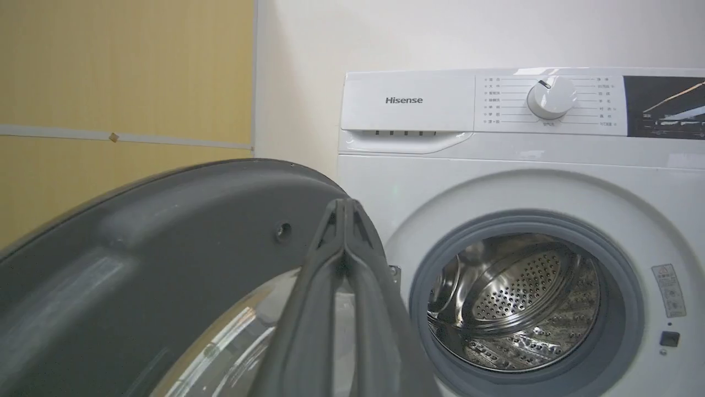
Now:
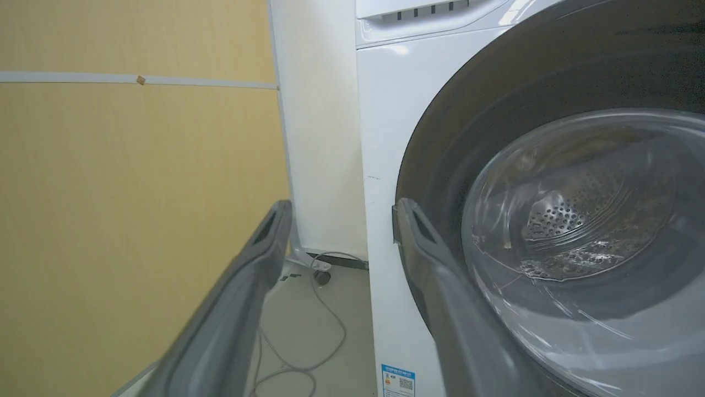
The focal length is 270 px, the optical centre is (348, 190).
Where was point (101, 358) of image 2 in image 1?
out of view
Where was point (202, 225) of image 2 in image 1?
hidden
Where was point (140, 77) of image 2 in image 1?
[113, 134]
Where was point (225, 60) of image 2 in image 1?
[207, 119]
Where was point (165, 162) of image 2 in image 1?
hidden
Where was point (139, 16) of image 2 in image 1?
[129, 74]
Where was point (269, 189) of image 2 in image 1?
hidden
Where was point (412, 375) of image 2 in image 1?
out of view
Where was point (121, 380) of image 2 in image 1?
out of view
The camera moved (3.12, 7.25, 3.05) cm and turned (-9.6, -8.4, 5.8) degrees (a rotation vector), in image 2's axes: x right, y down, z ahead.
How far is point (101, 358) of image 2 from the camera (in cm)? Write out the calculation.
Match in image 1: out of view, so can't triangulate
Estimated depth ≈ 56.7 cm
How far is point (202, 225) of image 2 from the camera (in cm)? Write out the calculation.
Match in image 1: hidden, so can't triangulate
Estimated depth ≈ 78.1 cm
